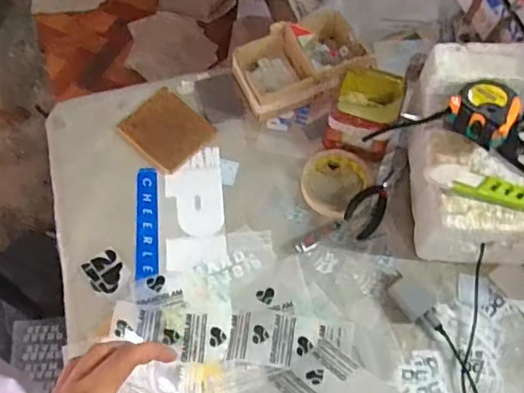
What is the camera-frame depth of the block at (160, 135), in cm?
75.0
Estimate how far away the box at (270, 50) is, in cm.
76.8
